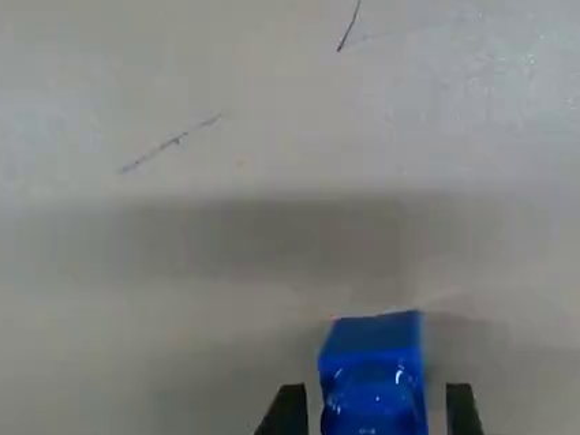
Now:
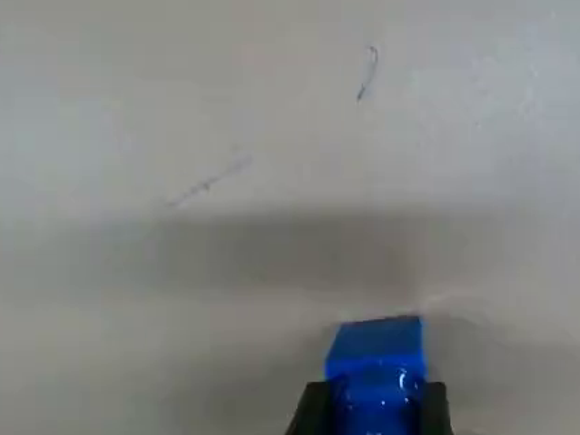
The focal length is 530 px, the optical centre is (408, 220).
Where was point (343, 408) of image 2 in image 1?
moved
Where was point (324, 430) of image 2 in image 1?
on the gripper
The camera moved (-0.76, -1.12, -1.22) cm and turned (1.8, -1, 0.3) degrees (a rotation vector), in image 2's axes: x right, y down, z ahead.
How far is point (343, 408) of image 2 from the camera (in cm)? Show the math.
Same point in image 1: it moved, so can't triangulate
Depth: about 14.6 cm
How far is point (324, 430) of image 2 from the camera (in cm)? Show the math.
Same point in image 1: it moves with the camera, so can't triangulate
Depth: about 13.1 cm
